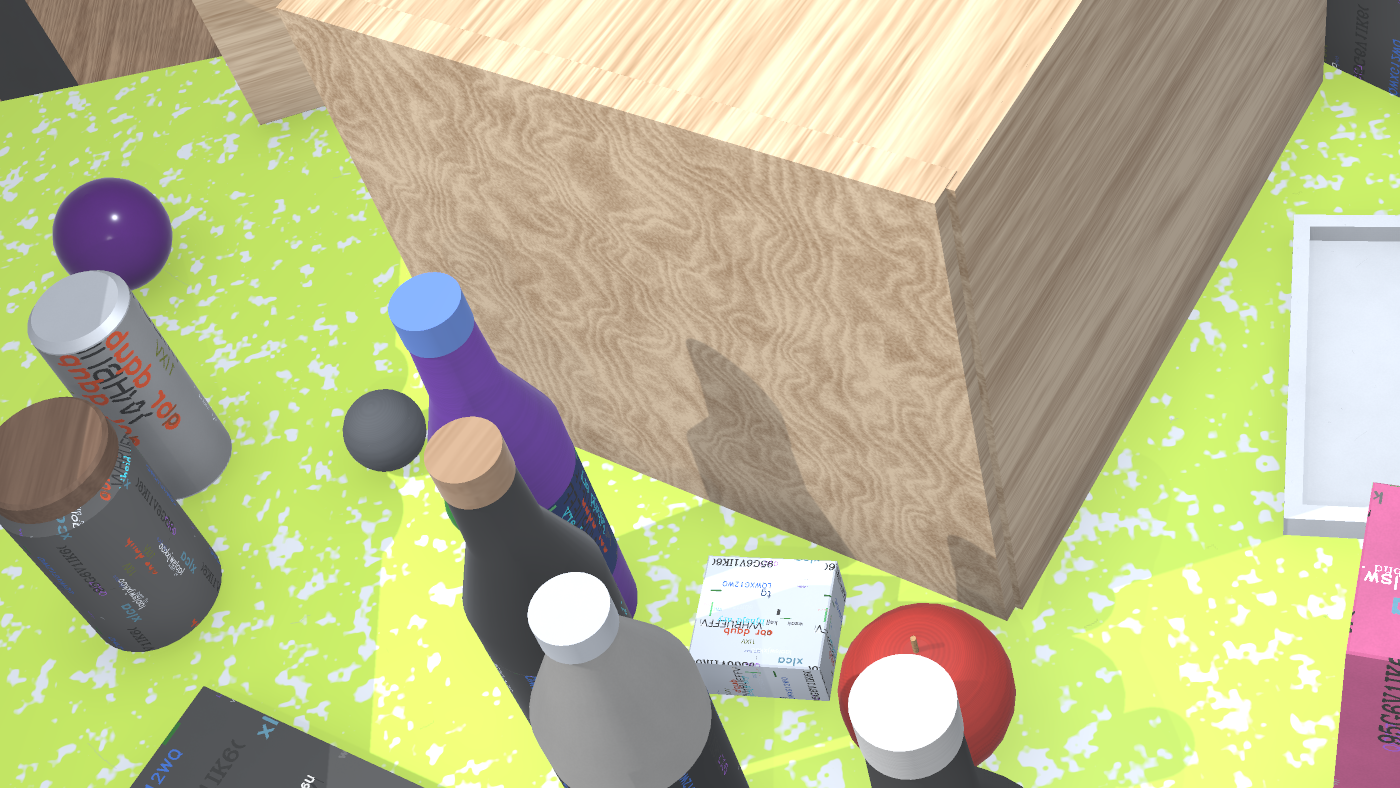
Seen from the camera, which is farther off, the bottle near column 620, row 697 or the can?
can
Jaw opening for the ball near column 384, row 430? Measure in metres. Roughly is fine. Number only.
0.04
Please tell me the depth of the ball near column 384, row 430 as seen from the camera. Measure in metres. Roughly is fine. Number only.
0.98
